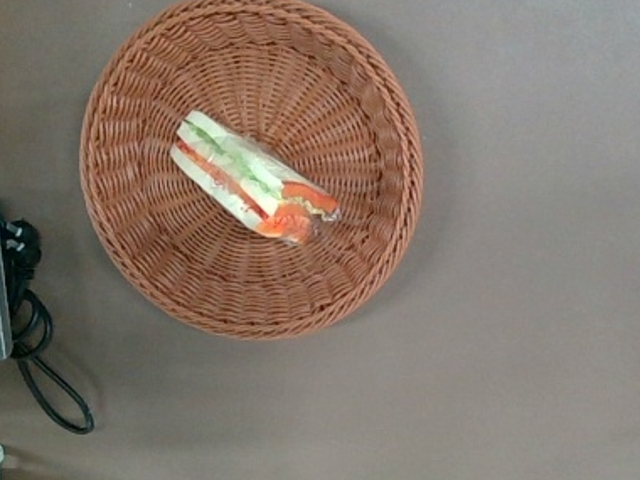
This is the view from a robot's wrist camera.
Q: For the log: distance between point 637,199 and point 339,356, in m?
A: 0.318 m.
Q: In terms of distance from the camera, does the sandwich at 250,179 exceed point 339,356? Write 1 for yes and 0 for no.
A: 0
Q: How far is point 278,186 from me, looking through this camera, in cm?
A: 48.7 cm.
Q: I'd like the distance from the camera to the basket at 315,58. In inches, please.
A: 22.5 in.
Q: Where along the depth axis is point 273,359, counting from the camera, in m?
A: 0.658 m.
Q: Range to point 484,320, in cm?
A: 62.7 cm.
